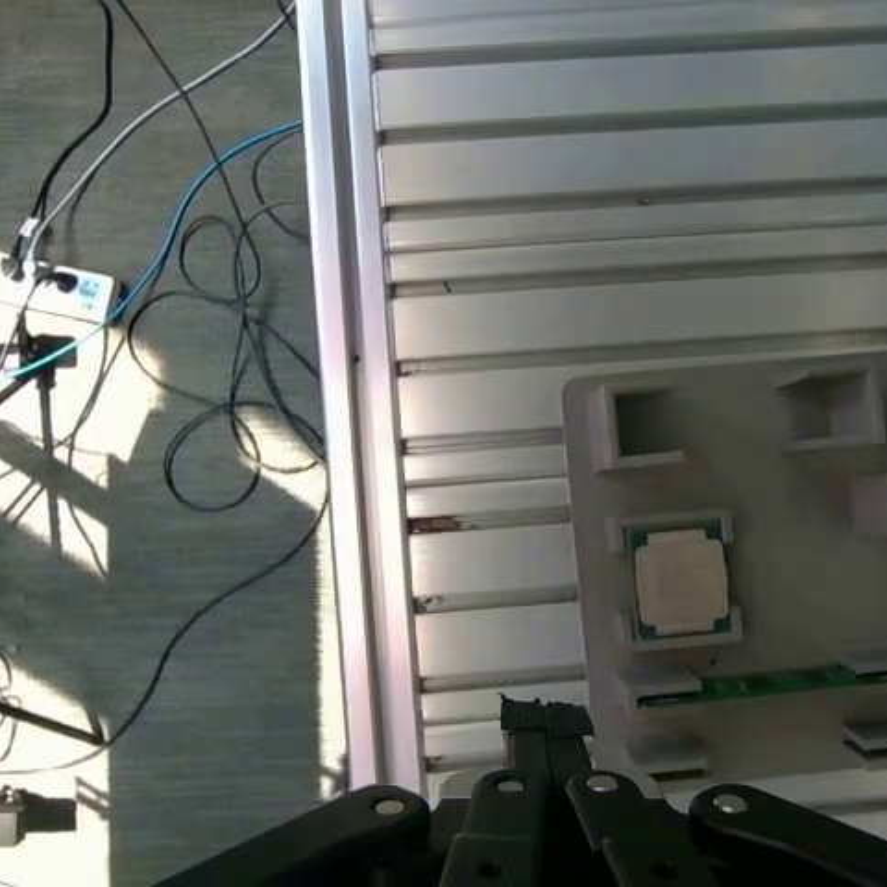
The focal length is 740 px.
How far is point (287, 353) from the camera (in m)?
1.189
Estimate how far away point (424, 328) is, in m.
0.369
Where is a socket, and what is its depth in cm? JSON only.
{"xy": [87, 300], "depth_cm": 116.9}
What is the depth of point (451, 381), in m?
0.368
